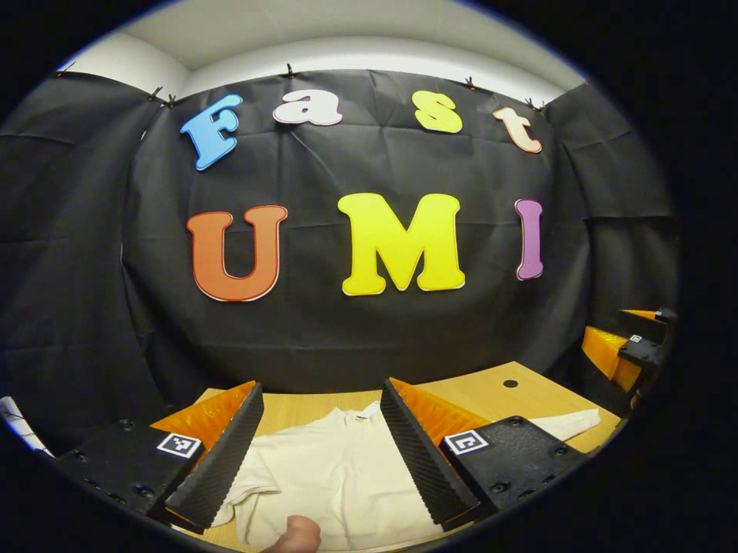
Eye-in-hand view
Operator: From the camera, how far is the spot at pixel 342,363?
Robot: ~25.0 in
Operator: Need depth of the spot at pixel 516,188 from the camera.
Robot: ~27.4 in
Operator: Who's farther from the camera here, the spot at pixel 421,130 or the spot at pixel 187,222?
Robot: The spot at pixel 421,130
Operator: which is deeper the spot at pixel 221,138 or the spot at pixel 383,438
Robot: The spot at pixel 221,138
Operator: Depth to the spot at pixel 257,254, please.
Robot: ~23.5 in
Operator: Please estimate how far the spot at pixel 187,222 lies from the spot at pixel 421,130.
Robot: ~31.3 in
